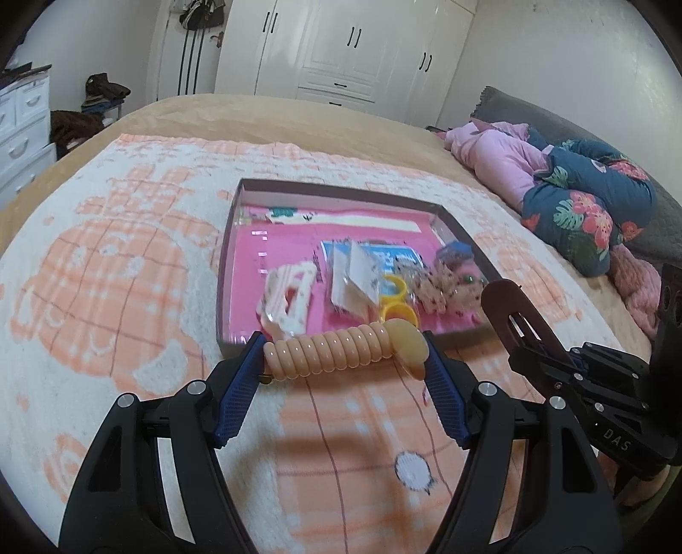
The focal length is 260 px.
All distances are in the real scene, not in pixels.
Question: Distance of the point at (547, 212) relative to the point at (294, 422)?
Answer: about 78.6 centimeters

Question: Distance from camera to the point at (343, 162) minus distance to the point at (486, 396): what is it?
Answer: about 43.3 centimeters

Question: Report the depth value at the point at (294, 422).
Answer: about 14.8 centimeters

Question: Tell me if the point at (508, 289) is farther away than the point at (523, 150). (yes/no)
Answer: no

